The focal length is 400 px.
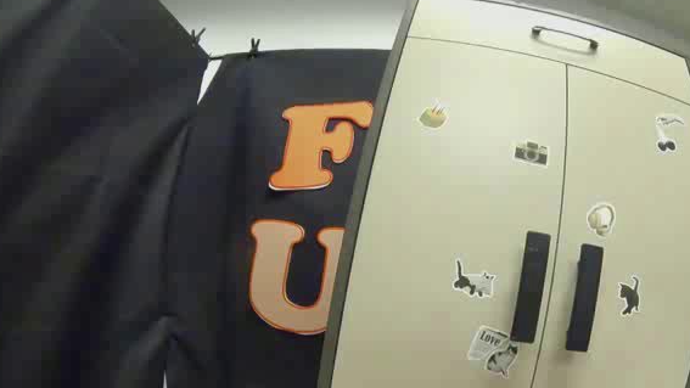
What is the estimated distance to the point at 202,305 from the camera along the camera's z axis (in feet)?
3.445

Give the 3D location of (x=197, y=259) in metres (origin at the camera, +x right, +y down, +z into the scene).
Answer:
(-0.439, 0.196, 1.082)

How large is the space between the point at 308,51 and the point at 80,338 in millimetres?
1169

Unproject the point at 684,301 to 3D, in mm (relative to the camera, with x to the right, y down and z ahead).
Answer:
(479, 140, 378)

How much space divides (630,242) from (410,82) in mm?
412

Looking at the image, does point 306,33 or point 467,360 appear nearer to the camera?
point 467,360

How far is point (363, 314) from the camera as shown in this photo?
1.521 feet

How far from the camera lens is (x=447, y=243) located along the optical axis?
0.475 meters

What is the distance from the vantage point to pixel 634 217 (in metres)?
0.436

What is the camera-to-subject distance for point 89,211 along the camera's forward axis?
0.803m

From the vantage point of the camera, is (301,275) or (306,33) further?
(306,33)

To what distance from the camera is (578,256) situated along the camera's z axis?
434 millimetres

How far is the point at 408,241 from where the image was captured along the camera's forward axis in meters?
0.484

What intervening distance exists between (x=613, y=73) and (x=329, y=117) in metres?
0.787

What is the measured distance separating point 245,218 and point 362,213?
665 millimetres

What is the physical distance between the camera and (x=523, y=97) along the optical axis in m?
0.533

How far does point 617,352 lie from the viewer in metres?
0.377

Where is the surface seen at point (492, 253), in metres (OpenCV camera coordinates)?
(0.185, 0.081, 0.460)

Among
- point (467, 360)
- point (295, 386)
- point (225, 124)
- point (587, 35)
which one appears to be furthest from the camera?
point (225, 124)

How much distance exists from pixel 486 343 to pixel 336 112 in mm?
897

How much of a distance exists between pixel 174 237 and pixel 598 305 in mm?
1103

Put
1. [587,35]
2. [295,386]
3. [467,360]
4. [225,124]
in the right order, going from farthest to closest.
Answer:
1. [225,124]
2. [295,386]
3. [587,35]
4. [467,360]

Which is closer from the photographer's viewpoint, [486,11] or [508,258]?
[508,258]
